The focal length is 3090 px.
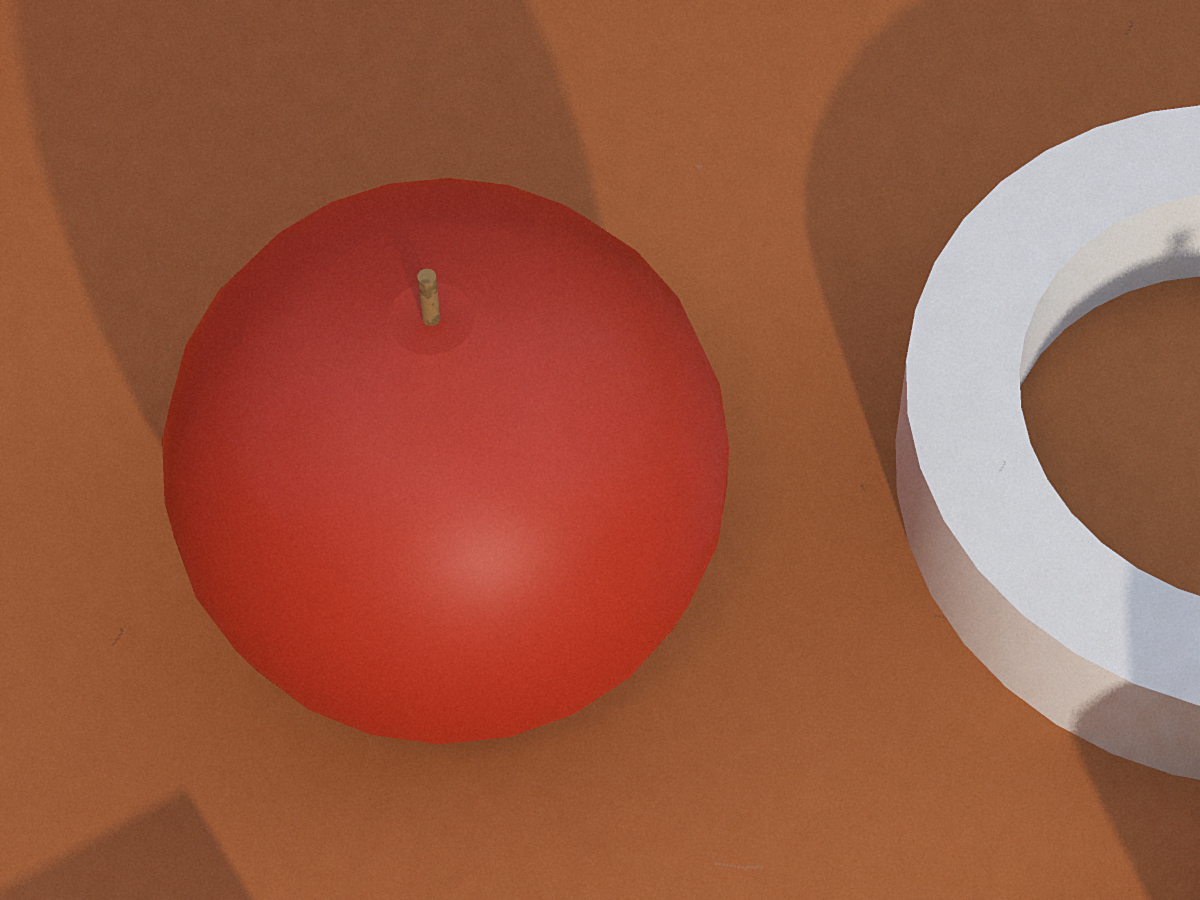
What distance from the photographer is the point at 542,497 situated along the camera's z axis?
41.8 centimetres

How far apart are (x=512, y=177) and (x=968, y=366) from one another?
0.093 m

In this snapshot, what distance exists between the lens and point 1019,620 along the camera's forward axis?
0.459 m

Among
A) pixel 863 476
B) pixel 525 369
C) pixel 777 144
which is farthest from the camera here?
pixel 777 144

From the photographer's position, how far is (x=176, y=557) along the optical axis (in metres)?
0.491

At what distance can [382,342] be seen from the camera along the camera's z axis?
0.421m

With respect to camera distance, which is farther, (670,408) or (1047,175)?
(1047,175)

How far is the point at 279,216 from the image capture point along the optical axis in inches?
20.66

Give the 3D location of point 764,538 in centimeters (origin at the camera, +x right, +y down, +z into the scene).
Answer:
(2.6, 1.4, 49.1)

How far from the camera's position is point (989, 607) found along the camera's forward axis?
0.465 meters

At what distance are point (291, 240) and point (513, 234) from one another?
33 mm

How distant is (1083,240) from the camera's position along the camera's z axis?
49.1 cm

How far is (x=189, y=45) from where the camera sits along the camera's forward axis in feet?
1.784

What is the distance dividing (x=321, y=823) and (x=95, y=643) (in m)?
0.048

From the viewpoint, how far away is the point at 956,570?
0.470m

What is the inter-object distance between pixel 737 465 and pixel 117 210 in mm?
116

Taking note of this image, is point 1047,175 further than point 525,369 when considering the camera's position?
Yes

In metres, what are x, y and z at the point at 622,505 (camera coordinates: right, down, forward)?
(0.003, 0.008, 0.423)

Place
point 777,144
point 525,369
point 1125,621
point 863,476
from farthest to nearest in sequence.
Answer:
point 777,144 > point 863,476 > point 1125,621 > point 525,369

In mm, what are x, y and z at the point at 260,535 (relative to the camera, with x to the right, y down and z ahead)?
(-46, 12, 423)

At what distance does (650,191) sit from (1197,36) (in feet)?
0.332

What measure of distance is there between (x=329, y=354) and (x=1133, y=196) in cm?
14.5
